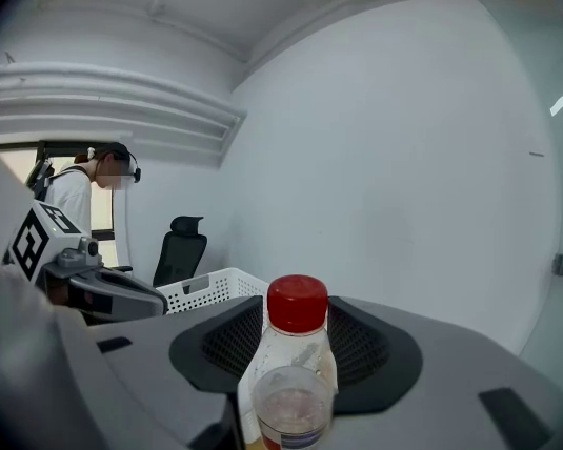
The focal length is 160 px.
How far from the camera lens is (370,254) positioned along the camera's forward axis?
2.217ft

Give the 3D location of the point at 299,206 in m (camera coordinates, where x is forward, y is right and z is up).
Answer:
(0.956, 0.108, 0.111)

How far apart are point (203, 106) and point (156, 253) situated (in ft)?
4.682

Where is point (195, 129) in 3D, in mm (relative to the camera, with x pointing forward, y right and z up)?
(1434, -929, 987)

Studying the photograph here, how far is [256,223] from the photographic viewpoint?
1261 millimetres

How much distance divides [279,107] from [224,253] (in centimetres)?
148.2

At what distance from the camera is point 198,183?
1575 millimetres

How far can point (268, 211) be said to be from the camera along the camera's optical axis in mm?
1150

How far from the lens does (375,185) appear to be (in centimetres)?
64.0

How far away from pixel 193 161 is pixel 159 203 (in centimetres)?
54.0

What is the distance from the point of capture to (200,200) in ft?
5.305

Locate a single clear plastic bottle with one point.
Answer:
(295, 363)

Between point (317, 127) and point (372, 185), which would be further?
point (317, 127)

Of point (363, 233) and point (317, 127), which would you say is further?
point (317, 127)

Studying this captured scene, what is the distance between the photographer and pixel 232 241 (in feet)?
5.099

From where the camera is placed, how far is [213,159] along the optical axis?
5.370ft

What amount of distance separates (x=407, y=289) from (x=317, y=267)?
48.3 cm
